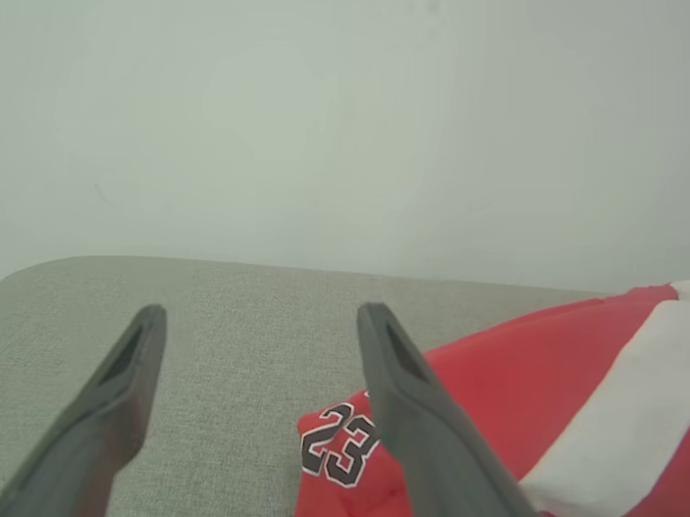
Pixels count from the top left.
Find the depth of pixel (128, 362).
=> Looks like 3.2 inches.
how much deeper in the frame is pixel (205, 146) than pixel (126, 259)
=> About 4.3 inches.
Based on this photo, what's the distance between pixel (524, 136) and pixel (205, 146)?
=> Close to 14.7 inches.
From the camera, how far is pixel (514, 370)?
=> 8.9 inches.
